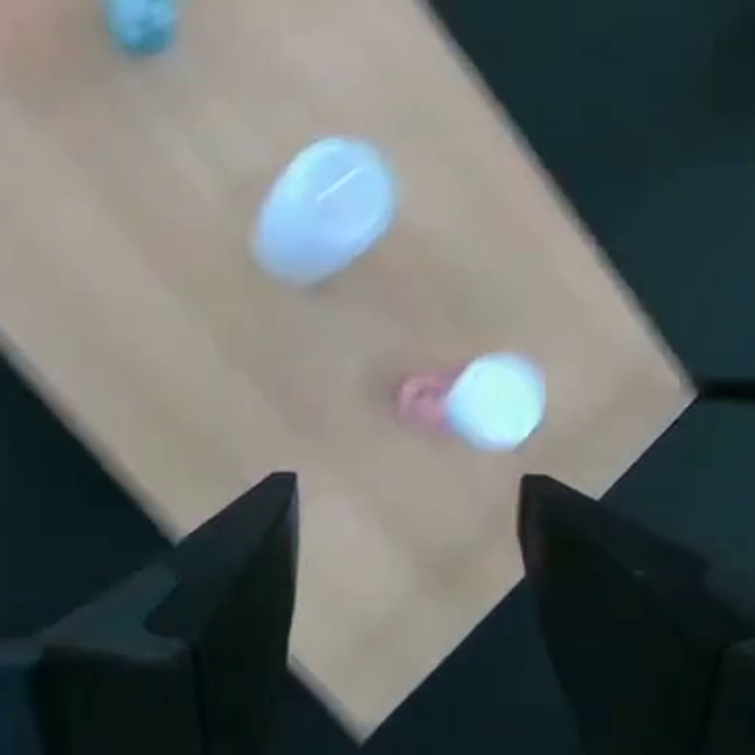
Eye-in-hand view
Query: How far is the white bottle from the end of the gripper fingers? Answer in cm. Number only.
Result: 9.9
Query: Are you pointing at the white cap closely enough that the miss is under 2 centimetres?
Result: no
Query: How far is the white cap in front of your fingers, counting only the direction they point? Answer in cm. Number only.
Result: 8.6
